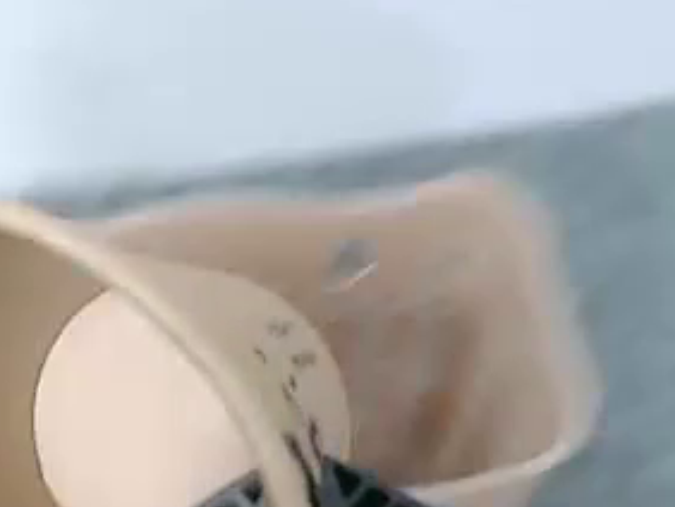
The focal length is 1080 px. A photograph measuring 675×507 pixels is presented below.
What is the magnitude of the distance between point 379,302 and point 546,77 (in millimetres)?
114

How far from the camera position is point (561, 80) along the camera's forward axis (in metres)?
0.44

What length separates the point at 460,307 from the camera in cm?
40.7

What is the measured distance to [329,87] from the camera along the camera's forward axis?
41.5cm

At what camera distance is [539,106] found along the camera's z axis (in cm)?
44.6

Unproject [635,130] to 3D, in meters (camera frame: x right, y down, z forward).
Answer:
(0.125, -0.052, 0.453)

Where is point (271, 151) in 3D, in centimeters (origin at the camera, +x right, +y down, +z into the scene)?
(-2.6, -4.0, 43.5)

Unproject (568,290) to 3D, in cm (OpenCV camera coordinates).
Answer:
(8.9, 1.4, 41.0)

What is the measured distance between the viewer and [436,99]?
43.1cm

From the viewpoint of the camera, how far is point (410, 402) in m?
0.39

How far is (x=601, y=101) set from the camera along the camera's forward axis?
17.72 inches

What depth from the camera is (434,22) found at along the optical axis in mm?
401

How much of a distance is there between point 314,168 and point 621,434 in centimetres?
16.1

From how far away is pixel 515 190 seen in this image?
17.12 inches

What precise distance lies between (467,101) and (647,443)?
0.15 meters
